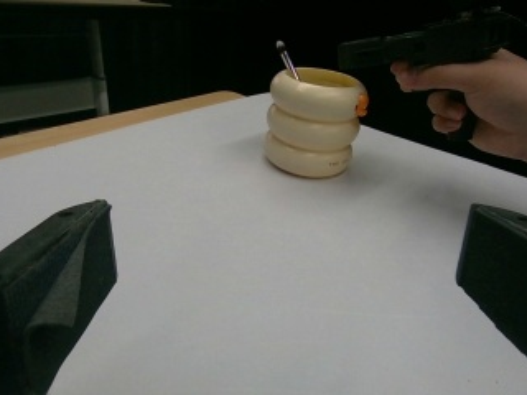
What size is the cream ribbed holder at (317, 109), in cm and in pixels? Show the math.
True size ≈ 12.6 cm
Opposite edges: (310, 177), (322, 69)
Size in the image = sqrt((322 - 310)^2 + (177 - 69)^2) = 109 px
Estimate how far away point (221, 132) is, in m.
0.49
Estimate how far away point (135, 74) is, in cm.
191.8
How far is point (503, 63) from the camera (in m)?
0.28
